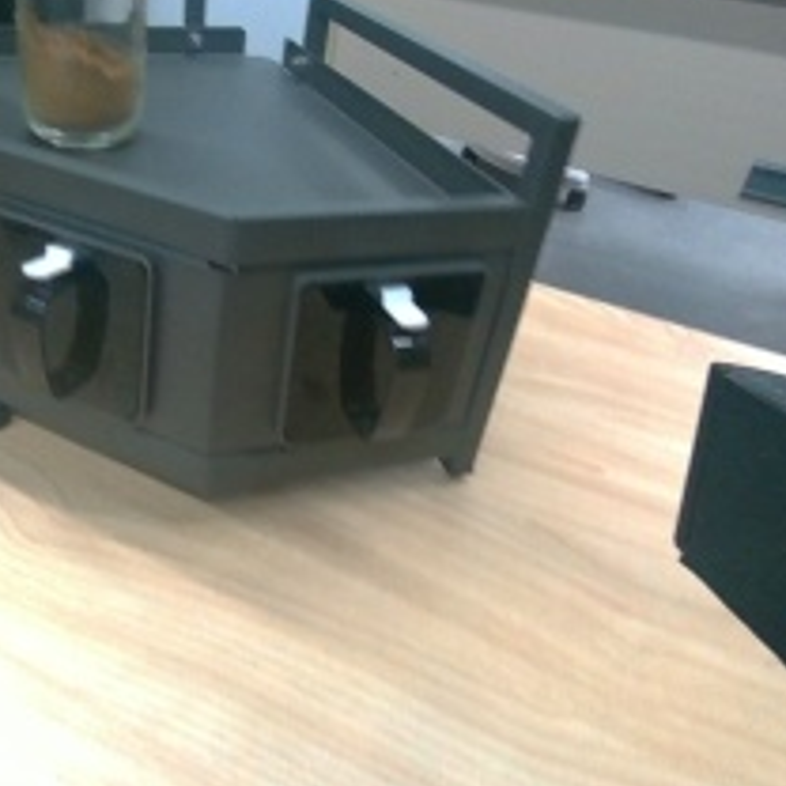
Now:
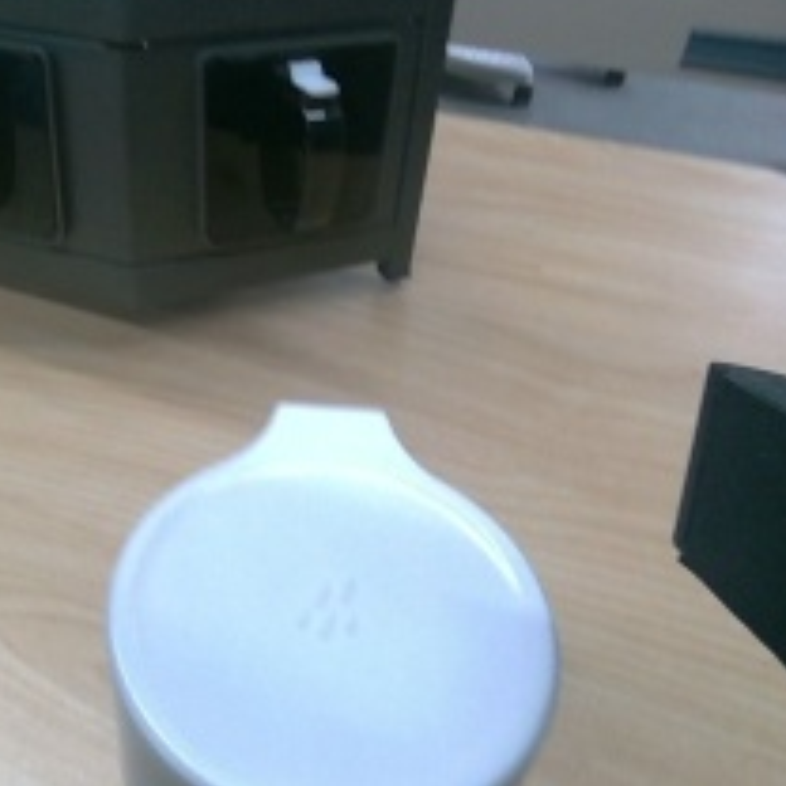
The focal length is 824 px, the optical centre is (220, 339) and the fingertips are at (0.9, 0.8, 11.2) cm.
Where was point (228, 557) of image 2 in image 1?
out of view
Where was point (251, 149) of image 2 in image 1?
[333, 354]
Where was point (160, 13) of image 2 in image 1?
[265, 241]
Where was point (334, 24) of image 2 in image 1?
[428, 254]
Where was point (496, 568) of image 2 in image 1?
out of view
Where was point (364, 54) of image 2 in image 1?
[454, 282]
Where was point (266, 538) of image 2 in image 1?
out of view
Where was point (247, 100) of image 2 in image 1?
[335, 313]
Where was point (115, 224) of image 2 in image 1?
[195, 418]
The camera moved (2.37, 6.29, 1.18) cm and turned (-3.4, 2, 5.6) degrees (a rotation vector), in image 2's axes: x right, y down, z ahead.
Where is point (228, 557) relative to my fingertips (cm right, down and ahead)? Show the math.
Match in image 1: out of view, so can't triangulate
Depth by eye: about 12.1 cm
Right of the camera = (x - centre x) * depth / focal length = (228 - 220) * 12.1 / 824 = 0.1 cm
Down from the camera = (y - centre y) * depth / focal length = (557 - 339) * 12.1 / 824 = 3.2 cm
Offset = (right, down, depth) - fingertips = (0.1, 3.2, 12.1) - (0.9, 0.8, 11.2) = (-0.8, 2.4, 0.9) cm
Would the fingertips close on that exact spot? no
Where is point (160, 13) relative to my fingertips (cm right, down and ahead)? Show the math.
Match in image 1: (265, 241)
Lens distortion: small
Corrected for the turn = (265, 241) rotated by (3.4, -2, -5.6) degrees = (224, 189)
Parallax in y = 189 - 13 = 176 px
Pixels from centre = 189 - 339 = -150 px
Depth = (focal length * move down - pixels from centre * move ahead) / parallax = (824 * 6.29 - (-150) * 1.18) / 176 = (5182.96 - (-177)) / 176 = 5359.96 / 176 = 30.5 cm
Right of the camera = (x - centre x) * depth / focal length = (160 - 220) * 30.5 / 824 = -2.2 cm
Down from the camera = (y - centre y) * depth / focal length = (13 - 339) * 30.5 / 824 = -12.1 cm
Offset = (right, down, depth) - fingertips = (-2.2, -12.1, 30.5) - (0.9, 0.8, 11.2) = (-3.1, -12.9, 19.3) cm
Would the fingertips close on that exact spot? no
